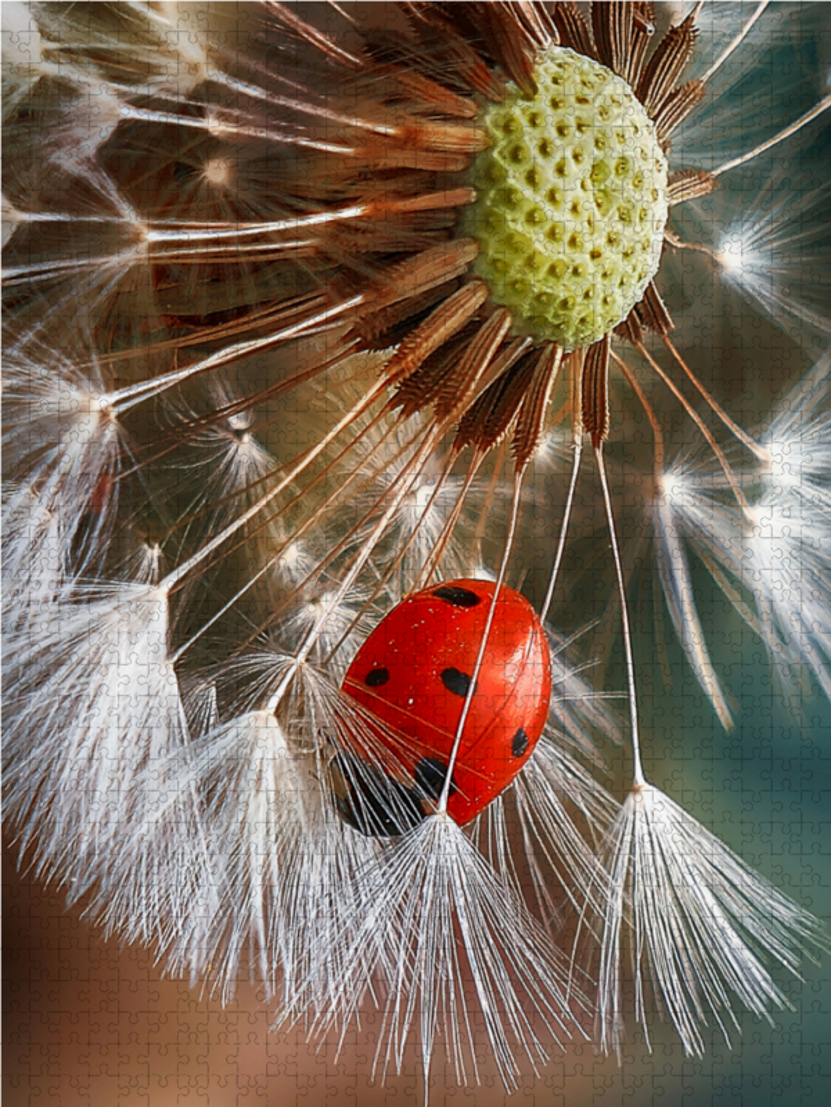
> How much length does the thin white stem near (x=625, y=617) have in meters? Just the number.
0.010
